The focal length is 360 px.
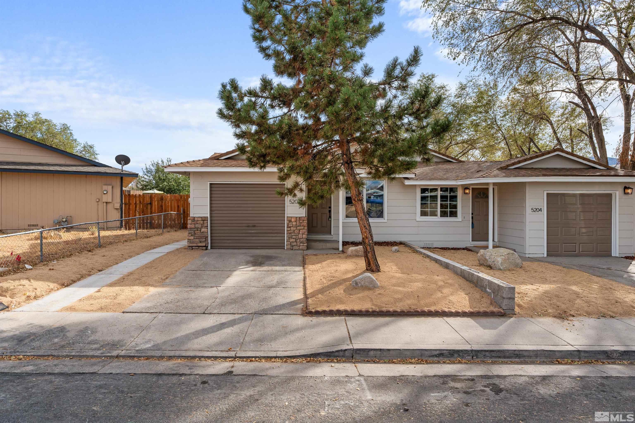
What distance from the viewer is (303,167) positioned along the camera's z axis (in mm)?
7387

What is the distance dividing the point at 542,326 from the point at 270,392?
4207 millimetres

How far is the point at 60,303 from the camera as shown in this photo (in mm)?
6164

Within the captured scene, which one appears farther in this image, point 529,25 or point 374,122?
point 529,25

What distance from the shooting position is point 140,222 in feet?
57.3

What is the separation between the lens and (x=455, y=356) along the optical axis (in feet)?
14.8

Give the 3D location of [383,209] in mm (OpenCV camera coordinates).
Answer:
(2388, -79, 13078)

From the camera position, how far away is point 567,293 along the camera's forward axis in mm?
6777

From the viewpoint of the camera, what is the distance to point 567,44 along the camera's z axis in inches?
637

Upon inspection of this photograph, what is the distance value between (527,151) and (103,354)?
28.0 m

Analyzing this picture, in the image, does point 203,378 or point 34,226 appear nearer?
point 203,378

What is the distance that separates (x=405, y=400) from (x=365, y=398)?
0.37m

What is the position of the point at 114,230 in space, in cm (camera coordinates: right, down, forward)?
(-868, 82, 1541)

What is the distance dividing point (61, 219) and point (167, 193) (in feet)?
40.3

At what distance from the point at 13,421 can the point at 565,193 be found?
1324 cm

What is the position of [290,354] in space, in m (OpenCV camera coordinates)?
(-0.34, 1.76, 4.45)

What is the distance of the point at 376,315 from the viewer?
18.9ft

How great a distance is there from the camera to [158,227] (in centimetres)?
1822

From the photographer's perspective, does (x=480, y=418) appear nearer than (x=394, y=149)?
Yes

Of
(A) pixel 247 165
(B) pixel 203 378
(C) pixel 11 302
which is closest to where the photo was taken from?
(B) pixel 203 378

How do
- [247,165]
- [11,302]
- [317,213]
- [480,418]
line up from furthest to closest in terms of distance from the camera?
1. [317,213]
2. [247,165]
3. [11,302]
4. [480,418]

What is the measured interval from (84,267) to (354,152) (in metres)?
6.94

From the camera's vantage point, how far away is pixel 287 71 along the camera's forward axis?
802cm
